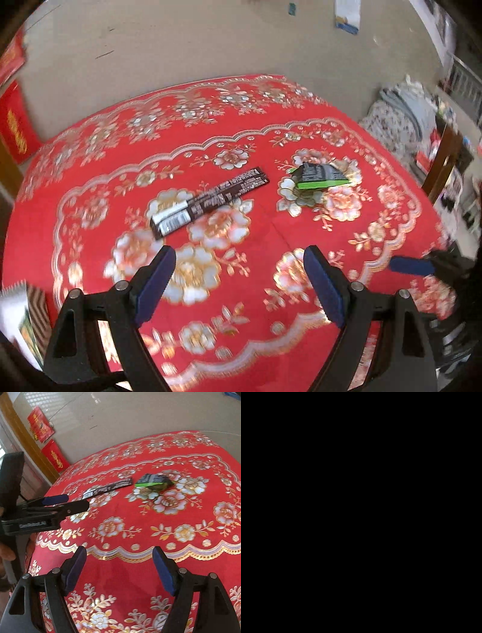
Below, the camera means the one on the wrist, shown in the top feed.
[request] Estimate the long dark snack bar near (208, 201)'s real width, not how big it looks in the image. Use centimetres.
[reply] 2.2 cm
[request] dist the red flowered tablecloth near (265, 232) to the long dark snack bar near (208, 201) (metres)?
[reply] 0.068 m
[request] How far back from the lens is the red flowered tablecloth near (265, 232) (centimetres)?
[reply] 18.5 cm
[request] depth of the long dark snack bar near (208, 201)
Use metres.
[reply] 0.193 m
